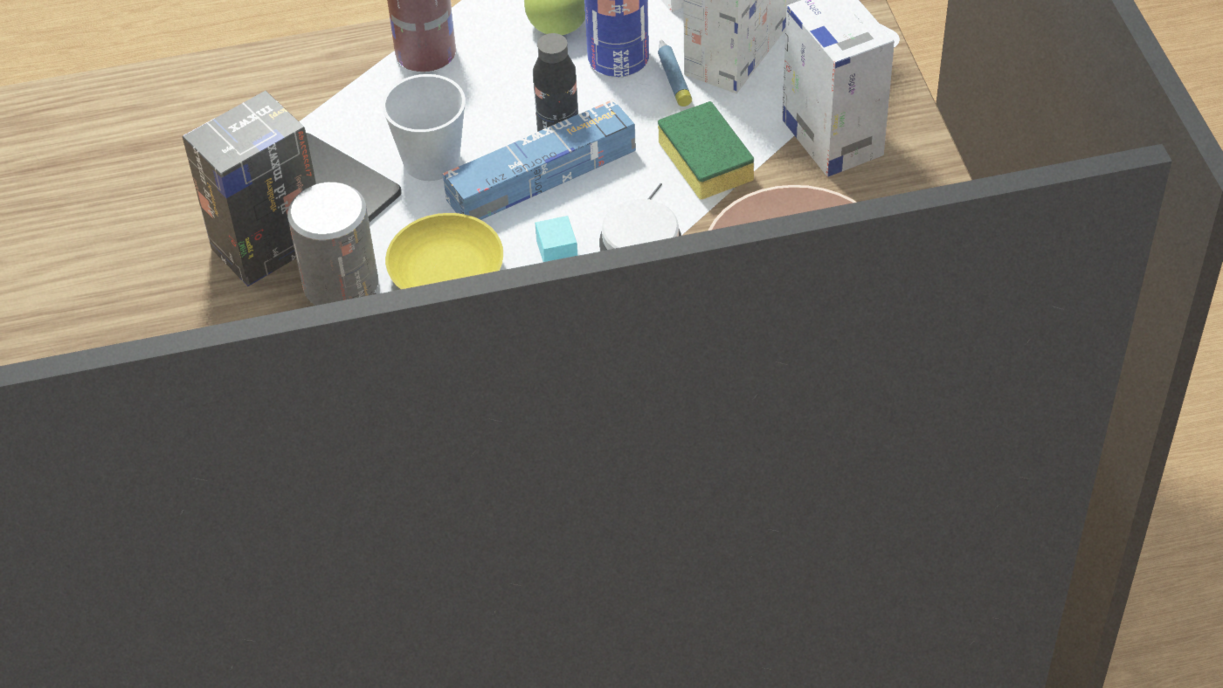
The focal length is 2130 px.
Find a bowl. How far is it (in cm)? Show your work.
Pixel: (442, 250)
Edge pixels: (385, 257), (498, 236)
Apparent size = √((498 − 385)² + (257 − 236)²) = 115 px
True size ≈ 11.2 cm
Distance from the camera = focal length × true size / apparent size = 2130 × 11.2 / 115 = 207.4 cm
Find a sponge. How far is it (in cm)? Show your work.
Pixel: (706, 150)
Edge pixels: (678, 169), (733, 130)
Apparent size = √((733 − 678)² + (169 − 130)²) = 67 px
True size ≈ 7.1 cm
Distance from the camera = focal length × true size / apparent size = 2130 × 7.1 / 67 = 225.7 cm
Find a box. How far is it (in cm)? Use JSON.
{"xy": [837, 82], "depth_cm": 206.5}
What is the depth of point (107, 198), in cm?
217.7
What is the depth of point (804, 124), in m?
2.17
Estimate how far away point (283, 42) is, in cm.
232.1
